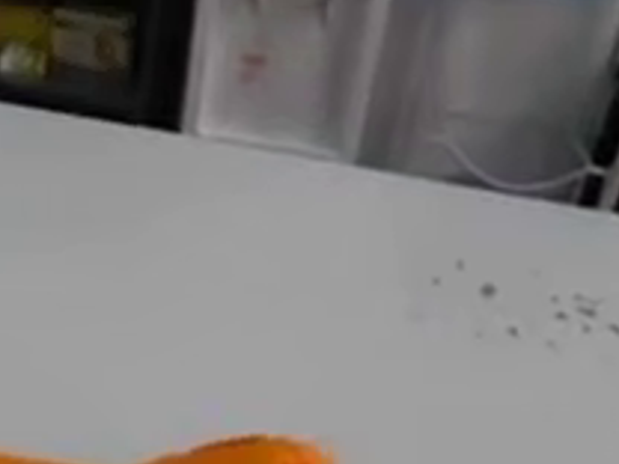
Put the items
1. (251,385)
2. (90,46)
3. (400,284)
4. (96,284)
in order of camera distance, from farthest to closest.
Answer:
(90,46), (400,284), (96,284), (251,385)

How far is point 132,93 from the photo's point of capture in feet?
5.972

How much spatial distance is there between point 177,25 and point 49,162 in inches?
50.52

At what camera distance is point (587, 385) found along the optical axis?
505 millimetres

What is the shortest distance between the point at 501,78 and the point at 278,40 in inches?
22.17

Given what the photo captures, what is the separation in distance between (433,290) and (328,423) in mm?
155

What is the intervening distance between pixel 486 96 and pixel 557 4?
0.204 metres

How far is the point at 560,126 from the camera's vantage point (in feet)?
6.722

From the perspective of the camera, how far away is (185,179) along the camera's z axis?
25.26 inches

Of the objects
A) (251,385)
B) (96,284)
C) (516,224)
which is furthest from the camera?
(516,224)

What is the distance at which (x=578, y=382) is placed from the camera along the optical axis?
503 mm

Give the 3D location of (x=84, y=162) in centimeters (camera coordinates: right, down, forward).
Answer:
(-14.9, -4.6, 63.9)

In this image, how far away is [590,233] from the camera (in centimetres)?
68.0

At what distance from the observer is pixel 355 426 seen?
0.434 metres

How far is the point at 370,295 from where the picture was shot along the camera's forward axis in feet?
1.785

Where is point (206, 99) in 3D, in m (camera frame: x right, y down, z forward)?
(-0.177, -0.219, 1.670)

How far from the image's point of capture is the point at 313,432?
0.424 meters

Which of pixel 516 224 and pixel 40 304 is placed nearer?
pixel 40 304

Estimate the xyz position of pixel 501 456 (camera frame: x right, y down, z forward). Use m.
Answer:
(0.082, 0.099, 0.435)

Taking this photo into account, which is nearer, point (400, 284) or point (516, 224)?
point (400, 284)

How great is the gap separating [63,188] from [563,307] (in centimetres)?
30.1

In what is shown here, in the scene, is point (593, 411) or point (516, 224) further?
point (516, 224)

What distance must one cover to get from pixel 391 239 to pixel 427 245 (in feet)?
0.071
